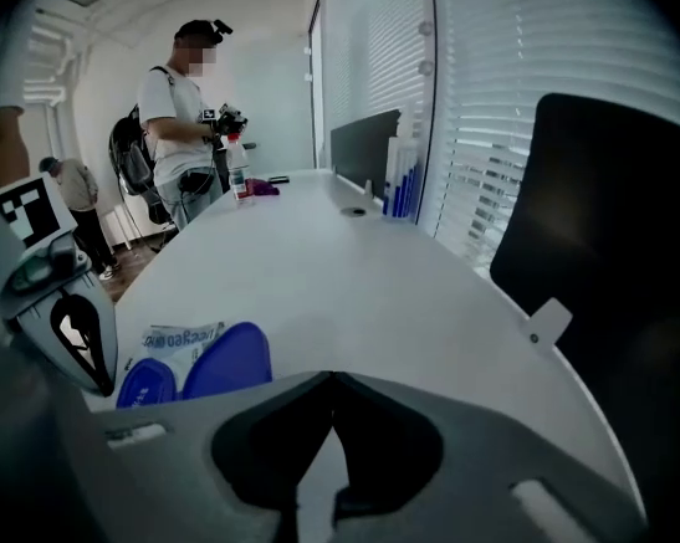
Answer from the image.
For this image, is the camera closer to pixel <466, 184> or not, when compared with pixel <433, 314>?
no
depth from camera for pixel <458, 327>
19.5 centimeters
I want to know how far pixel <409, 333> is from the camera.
19.1 centimeters
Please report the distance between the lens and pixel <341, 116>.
83.3 centimeters
